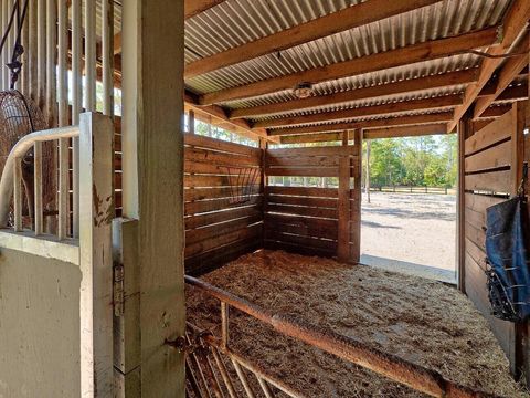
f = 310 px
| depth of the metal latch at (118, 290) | 29.3 inches |
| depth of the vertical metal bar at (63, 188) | 33.1 inches |
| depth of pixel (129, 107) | 30.2 inches |
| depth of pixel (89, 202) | 28.4 inches |
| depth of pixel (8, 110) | 38.1 inches |
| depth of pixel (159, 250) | 31.7 inches |
